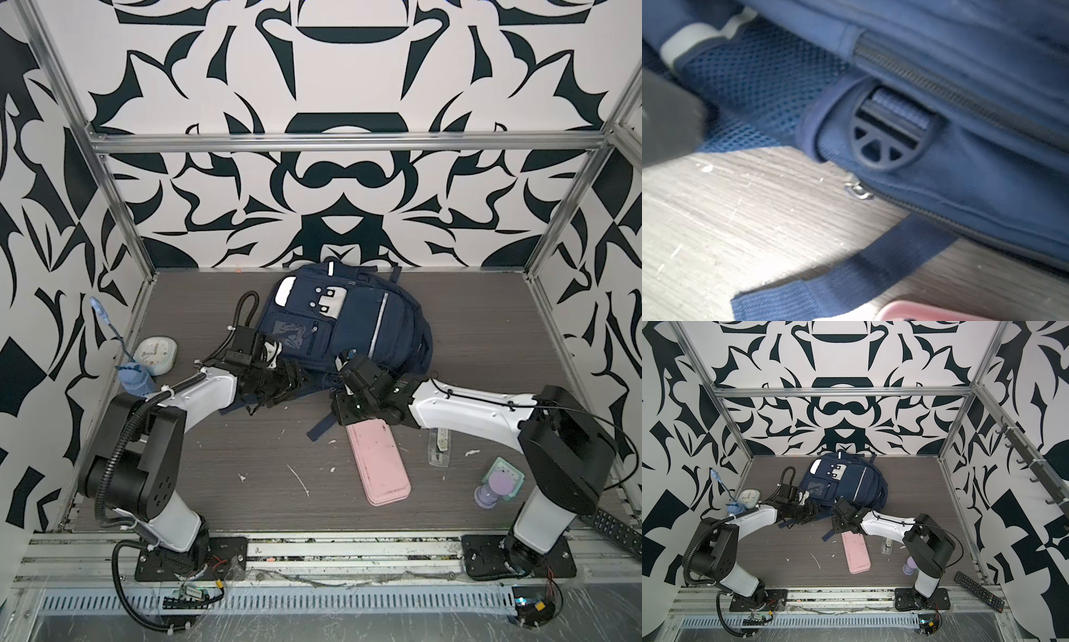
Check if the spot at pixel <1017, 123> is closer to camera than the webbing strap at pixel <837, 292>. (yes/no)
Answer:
Yes
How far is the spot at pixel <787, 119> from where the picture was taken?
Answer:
10.0 cm
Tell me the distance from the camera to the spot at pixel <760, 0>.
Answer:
11.0 cm
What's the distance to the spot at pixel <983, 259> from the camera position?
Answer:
12.9 cm
